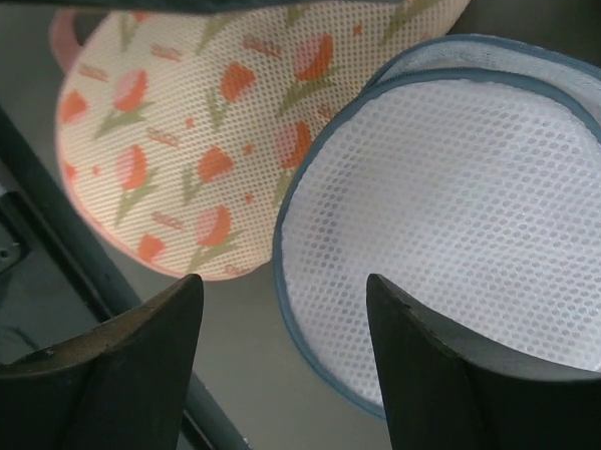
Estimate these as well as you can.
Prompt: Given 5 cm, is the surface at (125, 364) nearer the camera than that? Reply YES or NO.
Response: NO

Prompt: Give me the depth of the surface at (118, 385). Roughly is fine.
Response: approx. 7 cm

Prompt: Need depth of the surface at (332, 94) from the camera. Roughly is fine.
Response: approx. 24 cm

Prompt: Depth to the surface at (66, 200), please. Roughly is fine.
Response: approx. 31 cm

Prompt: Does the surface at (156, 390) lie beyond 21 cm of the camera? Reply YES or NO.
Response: NO

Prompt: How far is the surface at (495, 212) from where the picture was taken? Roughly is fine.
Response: approx. 17 cm

